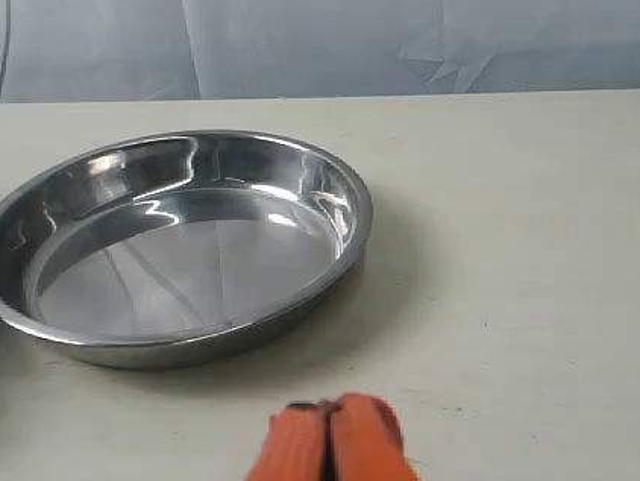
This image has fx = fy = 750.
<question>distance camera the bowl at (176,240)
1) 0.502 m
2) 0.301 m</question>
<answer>1</answer>
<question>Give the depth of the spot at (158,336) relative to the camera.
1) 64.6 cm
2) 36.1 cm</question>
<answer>2</answer>
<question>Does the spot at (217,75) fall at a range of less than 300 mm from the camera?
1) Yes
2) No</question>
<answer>2</answer>
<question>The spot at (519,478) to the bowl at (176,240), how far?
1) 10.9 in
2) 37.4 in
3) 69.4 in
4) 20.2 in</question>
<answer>1</answer>
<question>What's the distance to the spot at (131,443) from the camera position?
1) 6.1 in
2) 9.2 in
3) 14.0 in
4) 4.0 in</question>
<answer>3</answer>
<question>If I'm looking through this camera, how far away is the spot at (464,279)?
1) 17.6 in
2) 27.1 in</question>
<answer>1</answer>
